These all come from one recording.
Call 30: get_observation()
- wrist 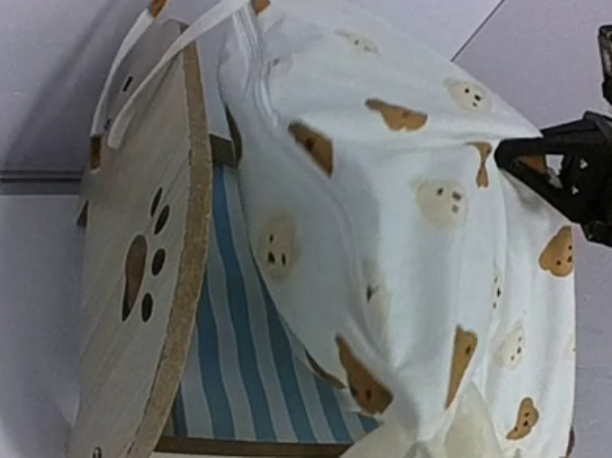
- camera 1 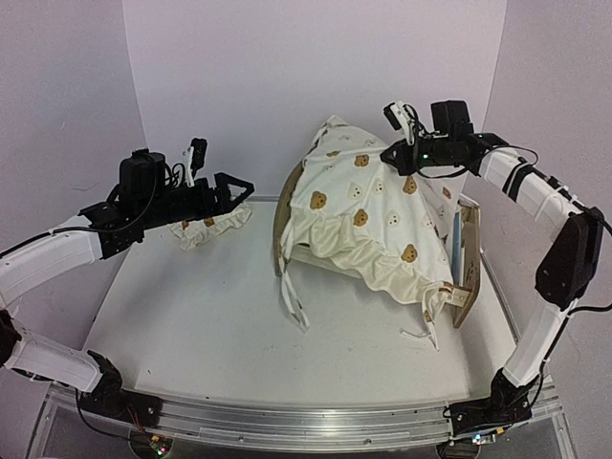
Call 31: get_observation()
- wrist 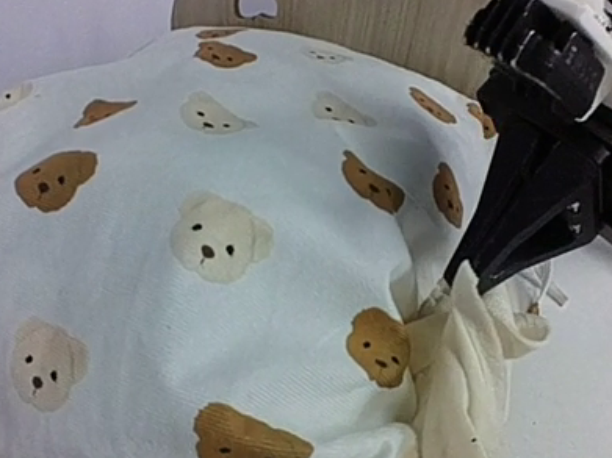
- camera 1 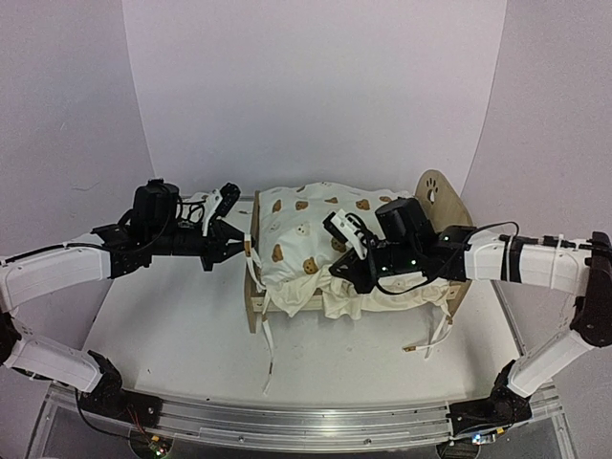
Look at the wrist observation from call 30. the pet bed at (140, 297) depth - 27 centimetres
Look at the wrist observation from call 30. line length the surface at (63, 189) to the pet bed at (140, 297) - 35 centimetres
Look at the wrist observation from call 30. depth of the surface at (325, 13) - 36 centimetres
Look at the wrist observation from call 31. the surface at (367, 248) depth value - 22 centimetres
